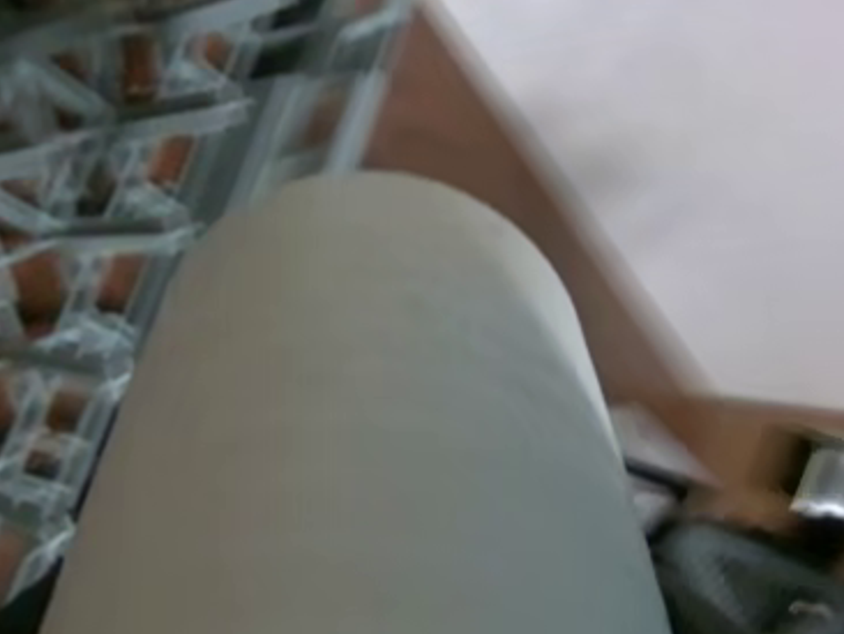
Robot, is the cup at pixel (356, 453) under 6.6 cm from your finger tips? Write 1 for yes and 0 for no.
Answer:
1
